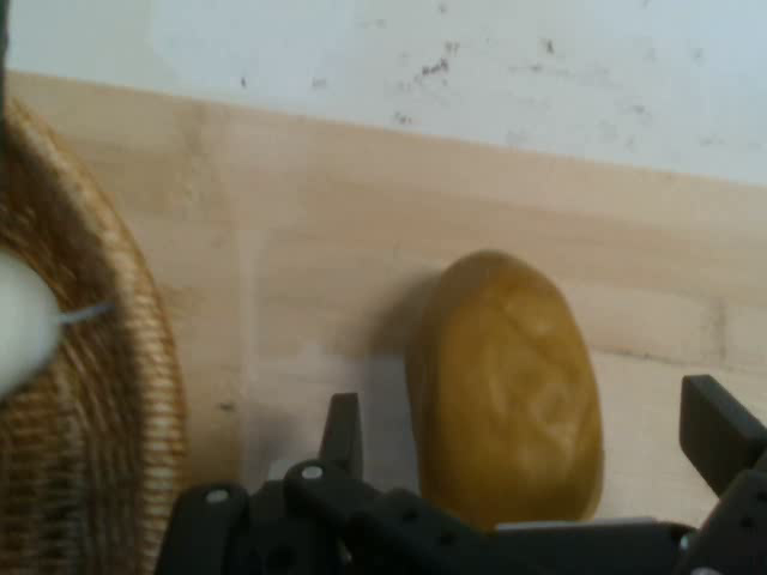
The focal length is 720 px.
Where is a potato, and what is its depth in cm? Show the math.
Location: (501, 386)
Edges: (410, 399), (594, 378)
Span in the image = √((594 − 410)² + (399 − 378)²) = 185 px
True span ≈ 5.0 cm
Depth = focal length × true span / span in the image = 720 × 5.0 / 185 = 19.5 cm
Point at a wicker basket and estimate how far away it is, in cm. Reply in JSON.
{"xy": [91, 431], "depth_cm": 20.7}
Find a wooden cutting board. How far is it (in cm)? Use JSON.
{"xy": [294, 236], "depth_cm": 25.5}
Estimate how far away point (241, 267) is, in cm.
25.1
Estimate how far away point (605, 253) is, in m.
0.260
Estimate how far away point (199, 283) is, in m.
0.248
